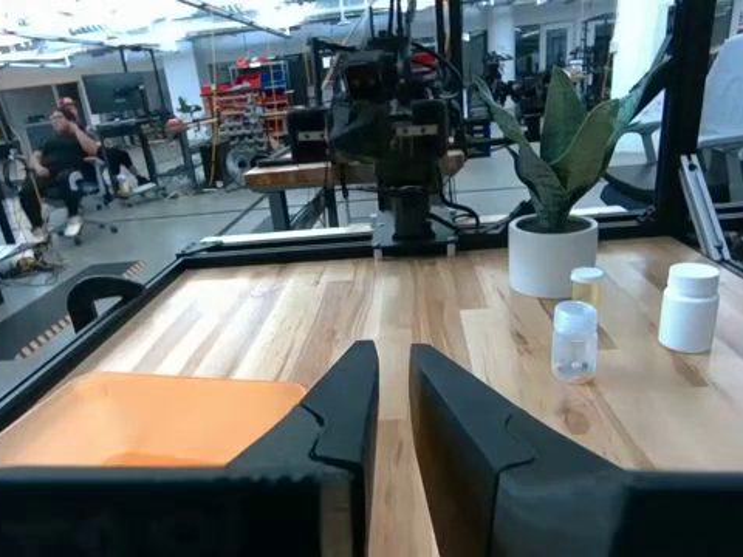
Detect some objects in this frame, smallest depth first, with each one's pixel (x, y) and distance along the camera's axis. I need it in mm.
- clear plastic bottle: [575, 339], 404 mm
- white pill bottle: [691, 299], 415 mm
- potted plant: [576, 146], 498 mm
- black monitor: [116, 92], 4777 mm
- standing desk: [124, 127], 4854 mm
- standing desk: [178, 132], 4945 mm

